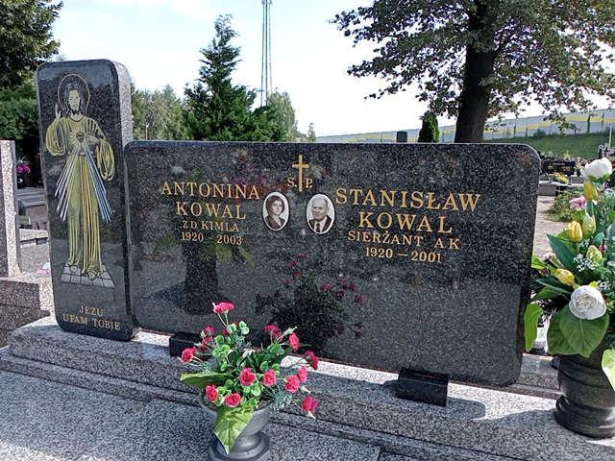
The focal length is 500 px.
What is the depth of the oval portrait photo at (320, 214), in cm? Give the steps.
Edges: (320, 194), (320, 234)
True size ≈ 12.6 cm
Size in pixels = 234 - 194 = 40 px
Distance from the camera = focal length × true size / size in pixels = 500 × 12.6 / 40 = 157.5 cm
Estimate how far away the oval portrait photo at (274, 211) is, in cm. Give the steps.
Edges: (276, 191), (276, 231)
True size ≈ 12.6 cm
Size in pixels = 231 - 191 = 40 px
Distance from the camera = focal length × true size / size in pixels = 500 × 12.6 / 40 = 157.5 cm
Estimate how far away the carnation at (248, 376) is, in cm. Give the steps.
Edges: (247, 367), (247, 386)
True size ≈ 5.0 cm
Size in pixels = 386 - 367 = 19 px
Distance from the camera = focal length × true size / size in pixels = 500 × 5.0 / 19 = 131.6 cm
